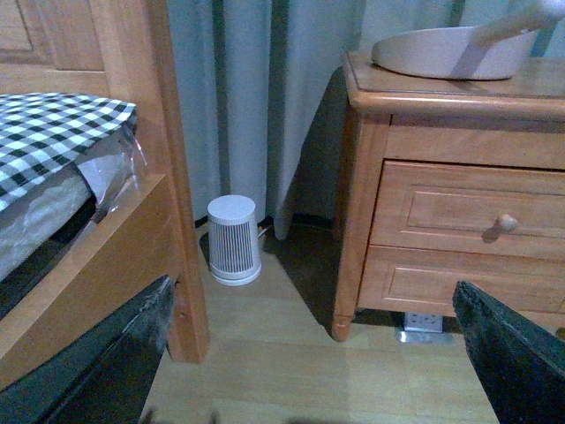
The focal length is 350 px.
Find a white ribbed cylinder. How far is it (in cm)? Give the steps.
Pixel: (234, 239)
Endpoints: (229, 194), (237, 286)
Size in pixels = √((237 - 229)² + (286 - 194)²) = 92 px
Real size ≈ 22.6 cm
Distance = focal length · real size / size in pixels = 350 · 22.6 / 92 = 86.0 cm
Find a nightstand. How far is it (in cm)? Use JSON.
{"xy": [424, 203], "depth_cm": 49.1}
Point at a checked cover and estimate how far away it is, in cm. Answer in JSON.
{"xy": [52, 132], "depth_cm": 29.4}
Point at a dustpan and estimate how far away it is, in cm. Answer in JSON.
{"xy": [450, 53], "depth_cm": 46.0}
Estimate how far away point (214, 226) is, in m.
0.82
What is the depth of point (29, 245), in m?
0.28
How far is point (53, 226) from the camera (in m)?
0.30
